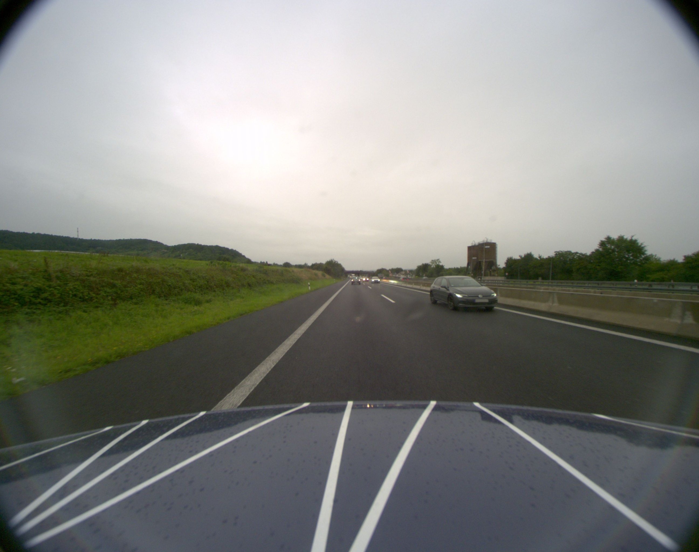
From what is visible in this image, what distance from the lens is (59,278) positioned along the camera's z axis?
8724 mm

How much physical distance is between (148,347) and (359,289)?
1021 inches

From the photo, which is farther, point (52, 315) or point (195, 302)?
point (195, 302)

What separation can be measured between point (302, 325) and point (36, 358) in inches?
247

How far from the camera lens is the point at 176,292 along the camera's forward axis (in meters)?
13.3

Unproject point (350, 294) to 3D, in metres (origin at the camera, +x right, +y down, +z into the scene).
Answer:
(0.01, 1.43, 22.52)

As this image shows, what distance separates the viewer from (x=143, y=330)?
8.33 metres

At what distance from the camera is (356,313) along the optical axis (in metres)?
11.3

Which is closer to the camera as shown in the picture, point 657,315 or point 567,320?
point 657,315

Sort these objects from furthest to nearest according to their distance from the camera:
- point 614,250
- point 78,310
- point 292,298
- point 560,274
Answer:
point 560,274 > point 614,250 > point 292,298 > point 78,310

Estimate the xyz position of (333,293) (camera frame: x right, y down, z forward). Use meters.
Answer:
(-1.64, 1.47, 23.79)

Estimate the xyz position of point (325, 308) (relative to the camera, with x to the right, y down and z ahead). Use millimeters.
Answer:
(-1364, 1589, 13261)

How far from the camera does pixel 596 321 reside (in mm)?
7268

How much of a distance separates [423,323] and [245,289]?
679 inches

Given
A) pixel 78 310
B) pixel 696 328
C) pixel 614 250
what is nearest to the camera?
pixel 696 328

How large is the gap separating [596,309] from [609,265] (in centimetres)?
7418

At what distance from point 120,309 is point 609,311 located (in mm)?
16651

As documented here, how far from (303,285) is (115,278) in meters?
27.6

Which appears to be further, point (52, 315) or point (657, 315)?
point (52, 315)

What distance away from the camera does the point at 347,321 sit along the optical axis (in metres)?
9.05

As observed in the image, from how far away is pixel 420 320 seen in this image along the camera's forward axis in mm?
8861

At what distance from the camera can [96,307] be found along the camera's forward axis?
9130 mm

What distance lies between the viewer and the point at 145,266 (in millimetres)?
15593
